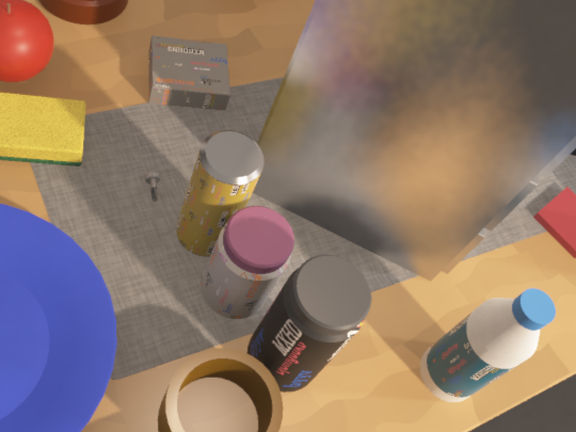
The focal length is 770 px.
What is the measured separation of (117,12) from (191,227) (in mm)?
288

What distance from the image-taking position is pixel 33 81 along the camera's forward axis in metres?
0.759

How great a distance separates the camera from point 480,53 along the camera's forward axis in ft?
1.756

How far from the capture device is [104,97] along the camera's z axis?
2.535 feet

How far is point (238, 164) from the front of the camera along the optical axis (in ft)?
2.003

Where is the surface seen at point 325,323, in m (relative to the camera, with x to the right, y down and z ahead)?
(0.027, 0.077, 0.548)

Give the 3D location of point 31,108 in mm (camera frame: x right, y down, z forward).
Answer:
(-239, -101, 713)

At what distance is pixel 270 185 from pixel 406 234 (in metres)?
0.139

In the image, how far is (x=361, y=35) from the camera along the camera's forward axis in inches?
22.10

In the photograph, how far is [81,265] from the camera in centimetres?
65.6

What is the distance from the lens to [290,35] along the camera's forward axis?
2.911ft

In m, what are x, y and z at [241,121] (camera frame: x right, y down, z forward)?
(-0.049, -0.100, 0.805)

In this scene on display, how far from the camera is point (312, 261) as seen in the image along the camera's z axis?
570 mm

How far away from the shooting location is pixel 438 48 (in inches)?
21.44

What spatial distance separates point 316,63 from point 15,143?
0.288 meters

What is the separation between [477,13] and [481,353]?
274mm
